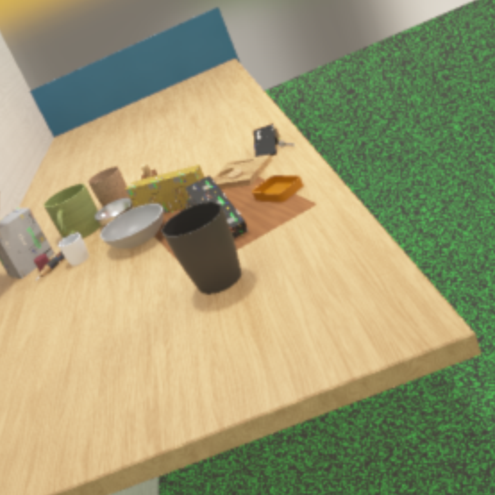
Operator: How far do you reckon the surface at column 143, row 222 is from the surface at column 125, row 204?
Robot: About 0.13 m.
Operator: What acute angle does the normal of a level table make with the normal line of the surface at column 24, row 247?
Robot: About 90°.
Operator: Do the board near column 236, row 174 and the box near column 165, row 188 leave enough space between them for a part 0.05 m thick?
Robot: No.
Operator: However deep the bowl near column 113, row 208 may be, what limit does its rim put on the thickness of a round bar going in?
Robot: About 0.08 m.
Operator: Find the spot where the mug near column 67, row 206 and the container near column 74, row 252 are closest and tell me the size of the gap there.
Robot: About 0.04 m.
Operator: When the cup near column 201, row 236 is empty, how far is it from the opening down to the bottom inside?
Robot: About 0.10 m.
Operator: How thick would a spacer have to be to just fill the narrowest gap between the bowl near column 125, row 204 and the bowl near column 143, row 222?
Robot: About 0.04 m.
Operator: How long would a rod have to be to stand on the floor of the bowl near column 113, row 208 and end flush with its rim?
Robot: About 0.03 m.
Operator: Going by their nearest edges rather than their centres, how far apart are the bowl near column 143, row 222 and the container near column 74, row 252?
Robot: About 0.04 m.
